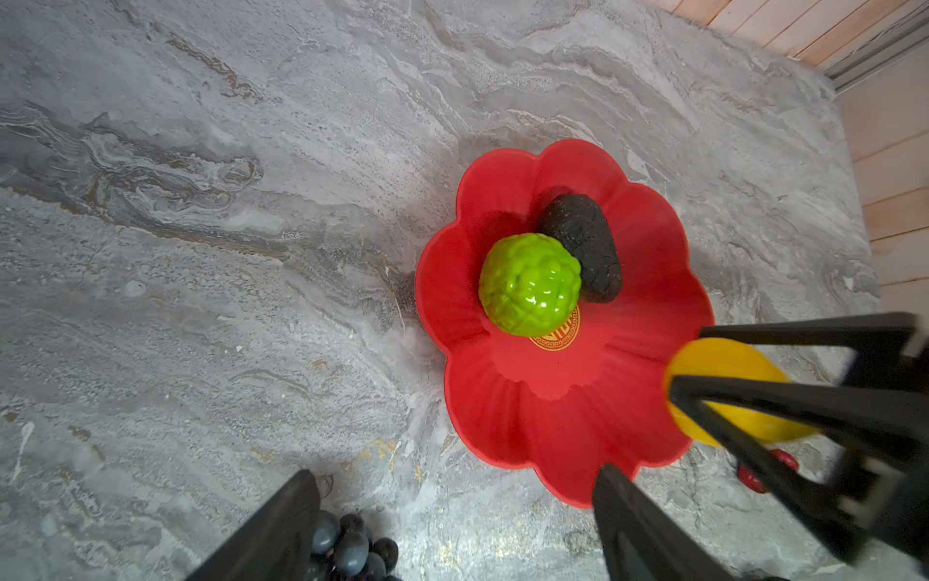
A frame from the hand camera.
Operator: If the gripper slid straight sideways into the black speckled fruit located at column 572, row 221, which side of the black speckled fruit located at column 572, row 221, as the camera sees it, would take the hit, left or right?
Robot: Left
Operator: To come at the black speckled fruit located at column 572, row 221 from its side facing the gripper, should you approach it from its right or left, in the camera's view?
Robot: Left
